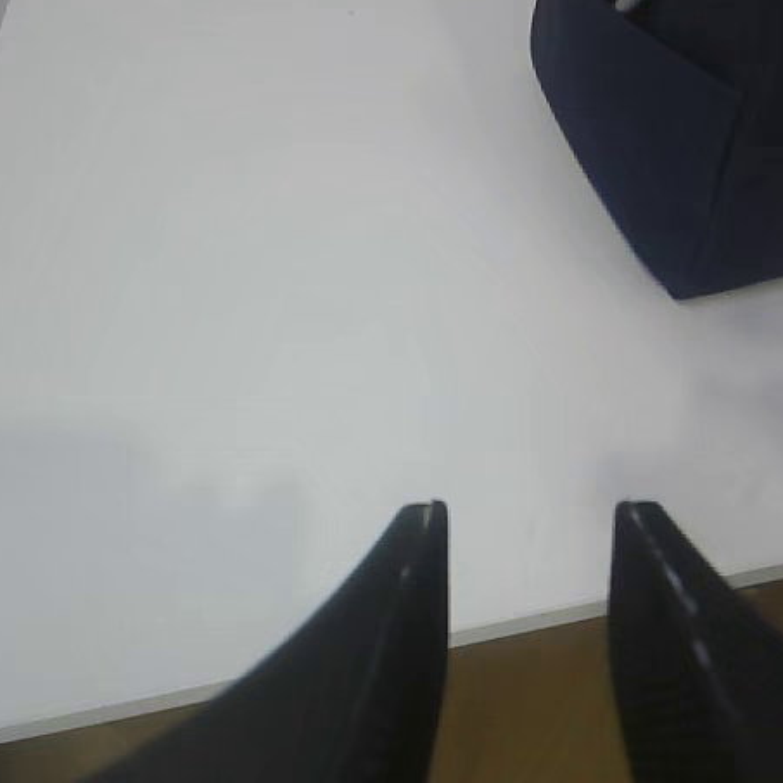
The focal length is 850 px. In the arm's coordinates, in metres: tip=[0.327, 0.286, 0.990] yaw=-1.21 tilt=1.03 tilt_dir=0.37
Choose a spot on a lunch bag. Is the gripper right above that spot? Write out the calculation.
Lunch bag: pixel (773, 109)
Where the gripper would land: below the picture
Gap right in the picture ≈ 0.097 m
Gap up in the picture ≈ 0.232 m
Picture right, in the arm's axes = (cos(yaw), sin(yaw)) = (cos(-1.21), sin(-1.21)) = (0.353, -0.936)
Picture up, in the arm's axes = (-sin(yaw), cos(yaw)) = (0.936, 0.353)
Move = gap right × picture right + gap up × picture up = 0.097 × (0.353, -0.936) + 0.232 × (0.936, 0.353) = (0.251, -0.009) m
Target = tip + move = (0.327, 0.286) + (0.251, -0.009) = (0.578, 0.277) m
Length of the move = √(0.251² + (-0.009)²) = 0.251 m
Lined up (within 0.02 m)? 0.251 ≥ 0.02, so no
